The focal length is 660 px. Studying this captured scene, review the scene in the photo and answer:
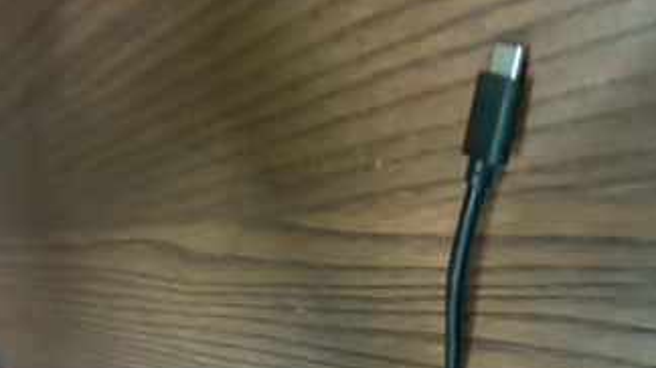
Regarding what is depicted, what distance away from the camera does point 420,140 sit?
0.562 ft

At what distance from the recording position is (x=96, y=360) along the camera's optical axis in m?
0.326

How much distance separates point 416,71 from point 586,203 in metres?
0.054

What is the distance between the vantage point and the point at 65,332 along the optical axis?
337mm

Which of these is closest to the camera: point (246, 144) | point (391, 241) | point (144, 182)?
point (391, 241)

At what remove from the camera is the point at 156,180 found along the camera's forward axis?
251 millimetres

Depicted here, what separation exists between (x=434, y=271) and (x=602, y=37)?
0.078m

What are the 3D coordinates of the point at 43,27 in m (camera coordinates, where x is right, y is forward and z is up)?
(-0.105, 0.269, 0.059)

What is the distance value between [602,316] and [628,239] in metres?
0.022

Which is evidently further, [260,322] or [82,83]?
[82,83]

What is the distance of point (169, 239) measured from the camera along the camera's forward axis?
257 millimetres

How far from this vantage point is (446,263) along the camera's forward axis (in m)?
0.177

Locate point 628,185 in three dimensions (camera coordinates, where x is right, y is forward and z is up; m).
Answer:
(0.067, 0.139, 0.000)

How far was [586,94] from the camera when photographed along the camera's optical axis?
139 millimetres

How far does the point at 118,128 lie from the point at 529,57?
0.165 m

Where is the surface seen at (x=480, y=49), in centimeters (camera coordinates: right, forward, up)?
(3.6, 15.3, 3.2)

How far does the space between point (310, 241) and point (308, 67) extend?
54 millimetres

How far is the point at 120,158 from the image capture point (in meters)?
0.262

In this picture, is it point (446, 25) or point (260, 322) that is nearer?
point (446, 25)

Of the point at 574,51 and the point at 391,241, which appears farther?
the point at 391,241

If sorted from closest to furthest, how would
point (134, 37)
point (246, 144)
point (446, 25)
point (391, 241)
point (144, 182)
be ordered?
point (446, 25)
point (391, 241)
point (246, 144)
point (134, 37)
point (144, 182)

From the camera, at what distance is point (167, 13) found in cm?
22.1

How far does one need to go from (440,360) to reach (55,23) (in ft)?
0.615
